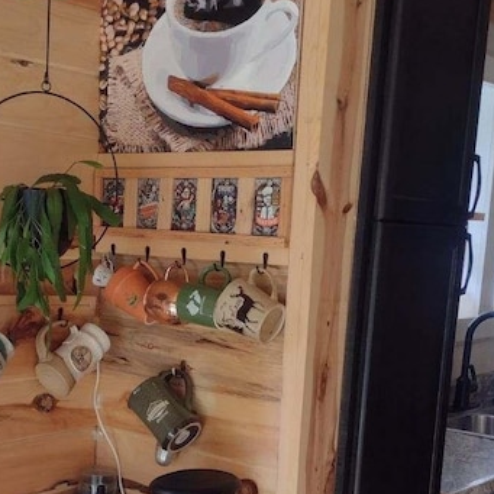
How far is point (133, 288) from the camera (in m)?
2.04
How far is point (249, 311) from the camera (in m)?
1.86
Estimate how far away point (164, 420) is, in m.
2.04
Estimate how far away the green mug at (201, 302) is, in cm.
192.3
